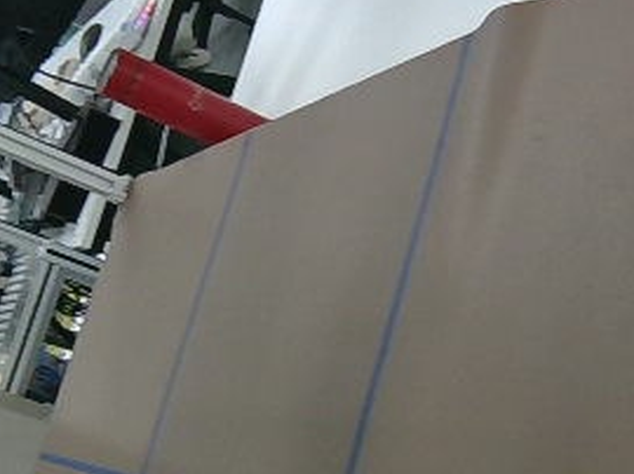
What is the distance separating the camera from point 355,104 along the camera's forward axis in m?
1.002

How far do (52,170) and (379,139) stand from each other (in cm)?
70.0

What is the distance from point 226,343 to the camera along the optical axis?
1.053 m

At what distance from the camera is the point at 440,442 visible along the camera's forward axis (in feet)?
2.275

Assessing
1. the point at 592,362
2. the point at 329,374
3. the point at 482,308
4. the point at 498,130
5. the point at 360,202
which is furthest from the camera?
the point at 360,202

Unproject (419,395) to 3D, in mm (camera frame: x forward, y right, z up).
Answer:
(736, 70, -109)

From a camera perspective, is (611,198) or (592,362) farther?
(611,198)

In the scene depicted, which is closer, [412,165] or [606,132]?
[606,132]

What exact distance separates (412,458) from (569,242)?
0.178m

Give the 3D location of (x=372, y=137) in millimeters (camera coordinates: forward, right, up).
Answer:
(946, 48, 86)

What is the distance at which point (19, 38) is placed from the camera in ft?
7.587

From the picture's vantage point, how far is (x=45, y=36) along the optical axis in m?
2.311

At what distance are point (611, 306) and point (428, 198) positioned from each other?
24.4 cm

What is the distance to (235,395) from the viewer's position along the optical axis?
3.257ft

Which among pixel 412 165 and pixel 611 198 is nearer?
pixel 611 198

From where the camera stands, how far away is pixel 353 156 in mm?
964

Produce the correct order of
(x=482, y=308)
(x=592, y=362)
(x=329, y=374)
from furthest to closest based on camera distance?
(x=329, y=374), (x=482, y=308), (x=592, y=362)

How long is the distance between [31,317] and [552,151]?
154.6 centimetres

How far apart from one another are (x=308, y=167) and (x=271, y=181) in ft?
0.245

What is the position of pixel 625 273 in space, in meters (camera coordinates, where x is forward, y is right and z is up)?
(0.605, 0.173, -0.020)

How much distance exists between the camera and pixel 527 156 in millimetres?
733

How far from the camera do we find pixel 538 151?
2.367 ft

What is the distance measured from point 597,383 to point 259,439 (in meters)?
0.395
